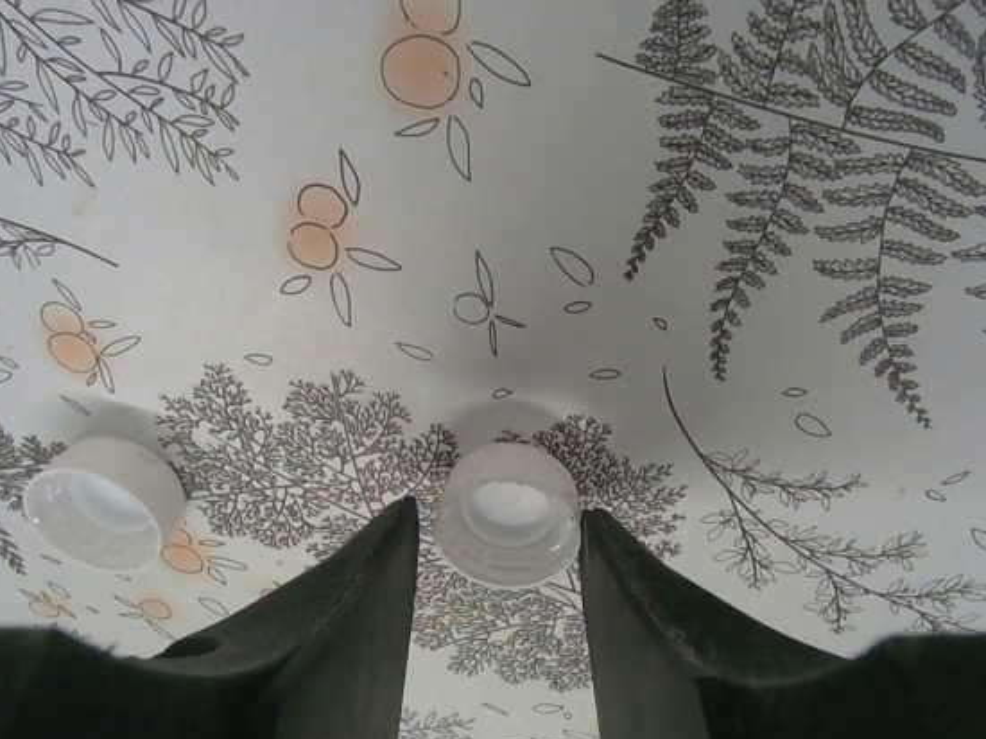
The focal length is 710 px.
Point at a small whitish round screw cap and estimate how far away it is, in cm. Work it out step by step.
Position in the image: (508, 530)
Endpoints: (507, 443), (507, 587)
Size in pixels = 587 − 443 = 144 px
Actual size ≈ 3.1 cm
Distance from the camera = focal length × actual size ÷ size in pixels = 710 × 3.1 ÷ 144 = 15.3 cm
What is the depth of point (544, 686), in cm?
19.7
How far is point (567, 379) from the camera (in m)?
0.142
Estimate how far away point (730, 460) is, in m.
0.149
